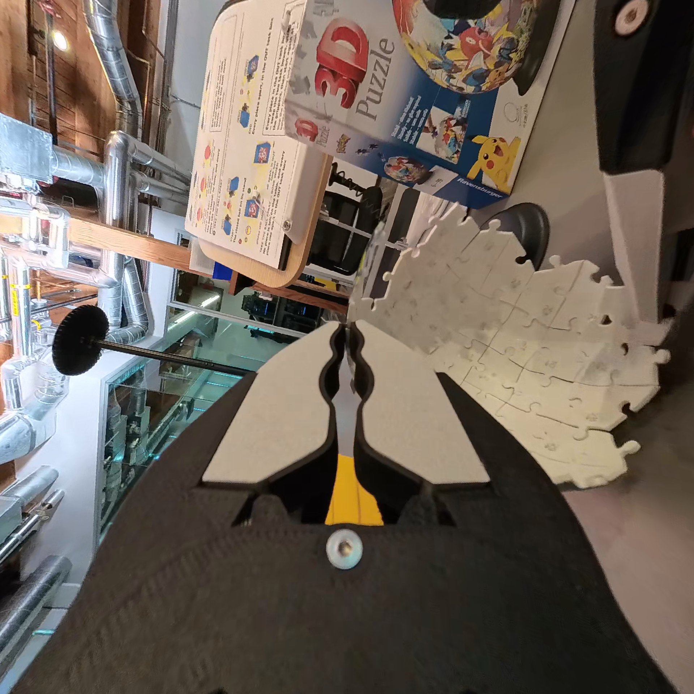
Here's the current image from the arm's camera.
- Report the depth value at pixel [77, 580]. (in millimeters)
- 3702 mm
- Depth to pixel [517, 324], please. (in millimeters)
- 170 mm
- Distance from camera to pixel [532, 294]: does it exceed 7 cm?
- yep
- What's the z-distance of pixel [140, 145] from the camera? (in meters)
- 2.637 m
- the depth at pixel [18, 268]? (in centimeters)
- 220.2 cm
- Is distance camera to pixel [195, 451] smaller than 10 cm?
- yep
